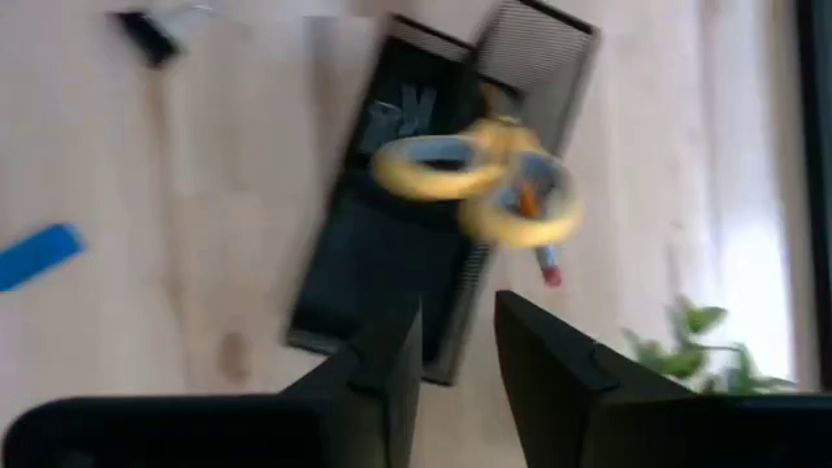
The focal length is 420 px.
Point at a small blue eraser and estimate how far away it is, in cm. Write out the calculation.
Pixel: (53, 245)
Opposite edges: (26, 238), (43, 271)
Span in pixels = sqrt((43 - 26)^2 + (271 - 238)^2) = 37 px
Real span ≈ 2.1 cm
Distance = focal length * real span / span in pixels = 420 * 2.1 / 37 = 23.8 cm
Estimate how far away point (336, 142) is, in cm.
28.5
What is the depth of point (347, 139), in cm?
28.7
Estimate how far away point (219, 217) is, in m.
0.271
